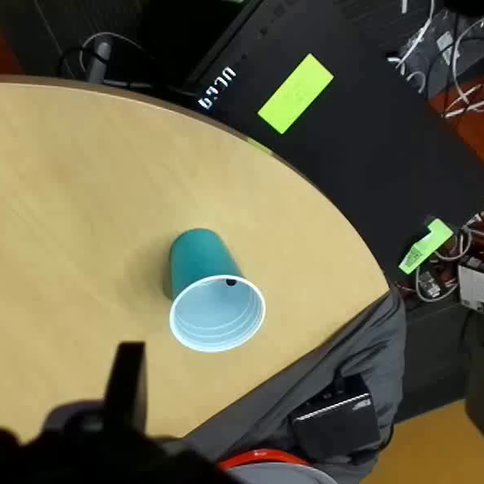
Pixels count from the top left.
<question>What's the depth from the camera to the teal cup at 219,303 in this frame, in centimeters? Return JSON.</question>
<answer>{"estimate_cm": 65}</answer>
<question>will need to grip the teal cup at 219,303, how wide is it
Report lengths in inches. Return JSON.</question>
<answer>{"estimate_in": 3}</answer>
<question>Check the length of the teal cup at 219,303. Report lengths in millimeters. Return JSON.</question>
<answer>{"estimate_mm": 128}</answer>
